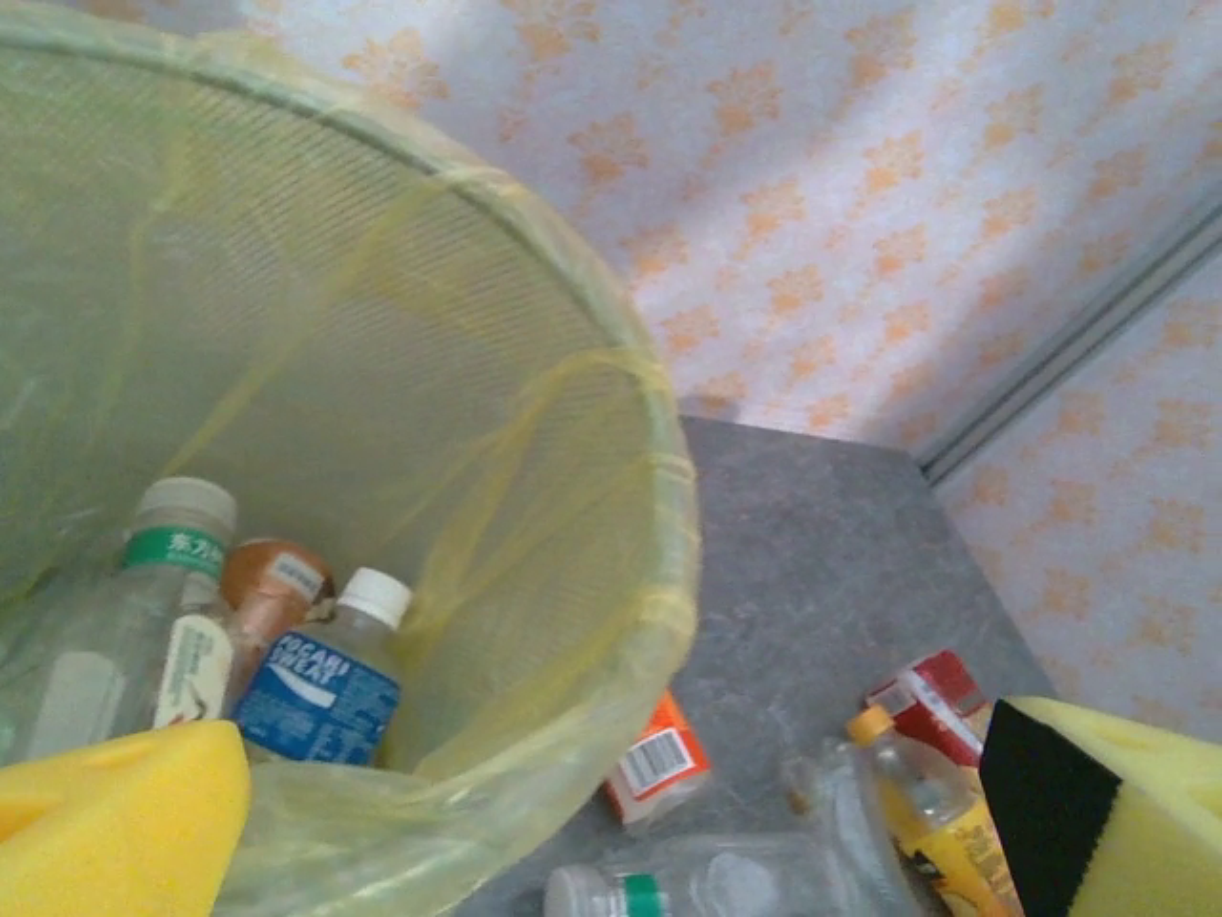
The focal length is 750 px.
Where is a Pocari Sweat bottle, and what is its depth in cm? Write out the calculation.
Pixel: (319, 702)
Opposite edges: (273, 643), (396, 704)
Apparent span = sqrt((396 - 273)**2 + (704 - 643)**2) = 137 px
Real span ~ 6.0 cm
Distance = focal length * real span / apparent span = 750 * 6.0 / 137 = 32.8 cm
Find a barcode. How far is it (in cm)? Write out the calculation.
Pixel: (655, 759)
Opposite edges: (627, 776), (684, 744)
Apparent span = sqrt((684 - 627)**2 + (776 - 744)**2) = 65 px
Real span ~ 3.6 cm
Distance = focal length * real span / apparent span = 750 * 3.6 / 65 = 41.5 cm
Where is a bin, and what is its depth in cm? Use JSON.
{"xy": [273, 291], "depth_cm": 29.8}
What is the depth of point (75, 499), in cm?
34.2
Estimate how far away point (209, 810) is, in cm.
8.7
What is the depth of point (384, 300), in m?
0.297
